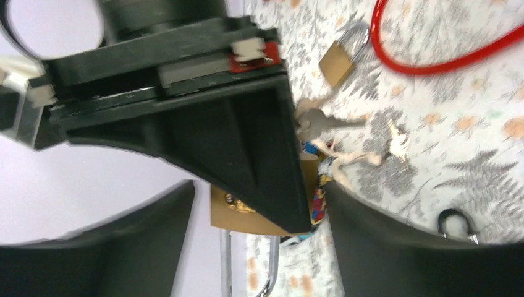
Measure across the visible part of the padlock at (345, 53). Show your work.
Physical size ~ 4.8 cm
Endpoints: (332, 43), (355, 60)
Apparent size = sqrt((355 - 332)**2 + (60 - 43)**2) = 29 px
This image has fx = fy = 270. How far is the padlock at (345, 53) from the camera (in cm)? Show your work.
Distance from the camera = focal length * physical size / apparent size = 270 * 4.8 / 29 = 44.7 cm
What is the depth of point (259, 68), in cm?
10.1
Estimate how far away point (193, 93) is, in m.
0.103
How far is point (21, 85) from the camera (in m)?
0.125
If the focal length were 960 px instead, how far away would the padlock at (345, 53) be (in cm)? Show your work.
Distance from the camera = focal length * physical size / apparent size = 960 * 4.8 / 29 = 158.9 cm
